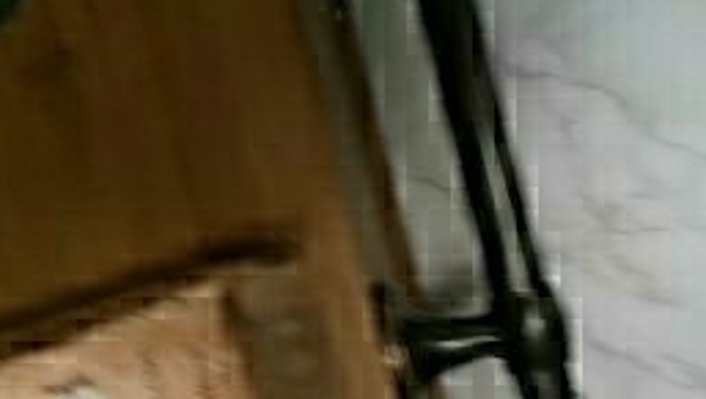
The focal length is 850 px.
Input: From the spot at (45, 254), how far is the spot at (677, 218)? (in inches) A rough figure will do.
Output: Approx. 10 in
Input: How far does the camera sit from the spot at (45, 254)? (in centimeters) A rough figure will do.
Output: Approx. 28 cm
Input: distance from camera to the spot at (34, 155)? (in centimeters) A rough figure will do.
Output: Approx. 28 cm
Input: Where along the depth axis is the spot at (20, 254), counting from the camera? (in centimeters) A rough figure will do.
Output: Approx. 28 cm
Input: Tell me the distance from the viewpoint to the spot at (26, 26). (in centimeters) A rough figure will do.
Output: Approx. 28 cm
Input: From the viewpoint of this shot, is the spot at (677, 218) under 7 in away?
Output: No
